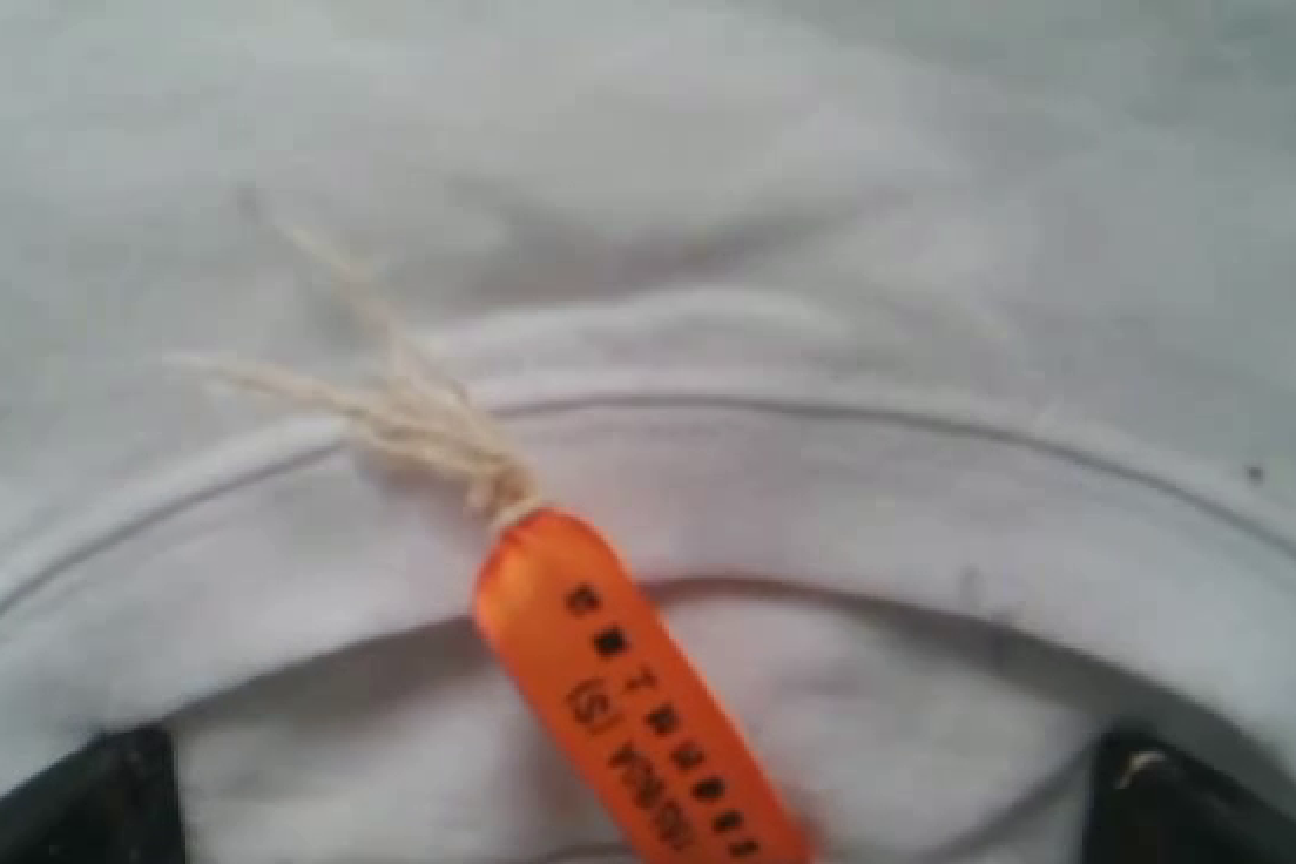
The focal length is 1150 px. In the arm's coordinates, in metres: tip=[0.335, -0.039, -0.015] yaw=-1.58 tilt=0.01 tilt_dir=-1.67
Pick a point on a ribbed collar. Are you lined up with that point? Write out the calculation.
Ribbed collar: pixel (820, 482)
Spot straight below the gripper: (643, 819)
Offset right in the image ≈ 0.017 m
Offset up in the image ≈ 0.037 m
Image right, in the arm's axes = (cos(yaw), sin(yaw)) = (cos(-1.58), sin(-1.58)) = (-0.009, -1.000)
Image up, in the arm's axes = (-sin(yaw), cos(yaw)) = (1.000, -0.009)
Move = offset right * image right + offset up * image up = 0.017 * (-0.009, -1.000) + 0.037 * (1.000, -0.009) = (0.037, -0.017) m
Goal = tip + move = (0.335, -0.039) + (0.037, -0.017) = (0.372, -0.056) m
Length of the move = sqrt(0.037^2 + (-0.017)^2) = 0.041 m
Lined up (within 0.02 m)? 0.041 >= 0.02, so no
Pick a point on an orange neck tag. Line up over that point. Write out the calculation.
Orange neck tag: pixel (632, 707)
Spot straight below the gripper: (643, 819)
Offset right in the image ≈ -0.001 m
Offset up in the image ≈ 0.022 m
Image right, in the arm's axes = (cos(yaw), sin(yaw)) = (cos(-1.58), sin(-1.58)) = (-0.009, -1.000)
Image up, in the arm's axes = (-sin(yaw), cos(yaw)) = (1.000, -0.009)
Move = offset right * image right + offset up * image up = -0.001 * (-0.009, -1.000) + 0.022 * (1.000, -0.009) = (0.022, 0.001) m
Goal = tip + move = (0.335, -0.039) + (0.022, 0.001) = (0.357, -0.038) m
Length of the move = sqrt(0.022^2 + 0.001^2) = 0.022 m
Lined up before the move (within 0.02 m)? 0.022 >= 0.02, so no
